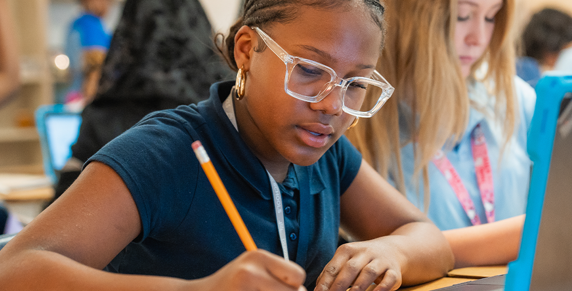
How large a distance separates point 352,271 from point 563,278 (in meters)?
0.30

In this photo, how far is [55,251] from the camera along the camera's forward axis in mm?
849

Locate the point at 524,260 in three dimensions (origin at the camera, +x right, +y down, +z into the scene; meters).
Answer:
(0.24, 0.12, 0.73)

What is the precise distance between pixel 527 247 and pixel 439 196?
100 cm

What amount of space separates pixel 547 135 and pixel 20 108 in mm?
5367

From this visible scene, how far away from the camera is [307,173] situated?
1249 millimetres

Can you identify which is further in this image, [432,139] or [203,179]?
[432,139]

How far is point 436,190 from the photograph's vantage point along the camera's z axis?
5.67 ft

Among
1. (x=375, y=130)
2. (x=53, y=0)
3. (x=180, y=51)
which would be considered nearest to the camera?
(x=375, y=130)

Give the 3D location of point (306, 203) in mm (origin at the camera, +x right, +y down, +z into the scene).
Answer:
(33, 96, 1206)

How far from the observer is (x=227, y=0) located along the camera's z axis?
19.2 ft

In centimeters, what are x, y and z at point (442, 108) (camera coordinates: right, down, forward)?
(36, -8, 169)

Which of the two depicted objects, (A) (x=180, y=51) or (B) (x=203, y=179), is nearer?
(B) (x=203, y=179)

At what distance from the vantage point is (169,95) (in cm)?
207

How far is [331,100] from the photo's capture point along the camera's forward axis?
1.02 m

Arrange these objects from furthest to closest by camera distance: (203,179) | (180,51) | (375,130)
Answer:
(180,51), (375,130), (203,179)

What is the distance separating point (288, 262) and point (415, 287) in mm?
453

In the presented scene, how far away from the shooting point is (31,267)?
0.81 m

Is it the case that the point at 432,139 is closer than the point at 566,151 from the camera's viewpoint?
No

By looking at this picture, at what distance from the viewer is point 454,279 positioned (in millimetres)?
1180

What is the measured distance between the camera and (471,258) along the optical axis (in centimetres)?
132

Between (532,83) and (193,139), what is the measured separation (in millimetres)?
2163

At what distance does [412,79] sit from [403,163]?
20cm
